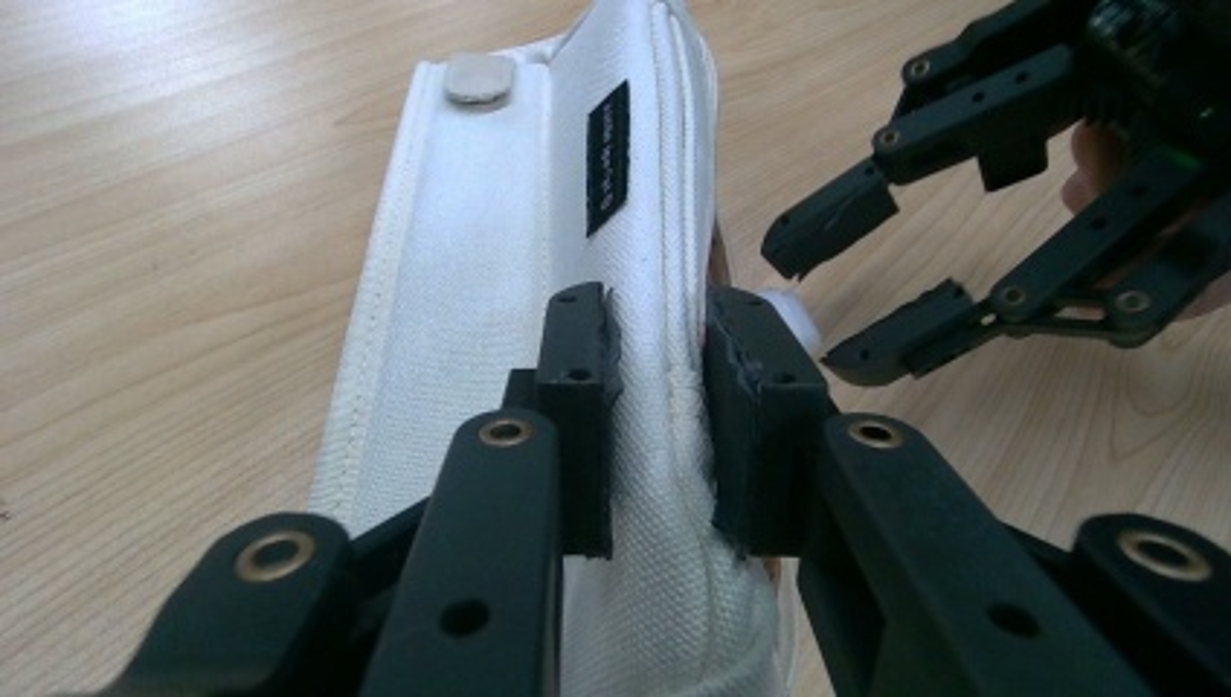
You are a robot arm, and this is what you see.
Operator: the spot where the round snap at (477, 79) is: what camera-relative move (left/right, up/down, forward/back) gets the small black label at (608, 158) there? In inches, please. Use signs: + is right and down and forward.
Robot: (-1.9, -2.1, +3.1)
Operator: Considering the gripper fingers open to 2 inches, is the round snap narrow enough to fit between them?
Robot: yes
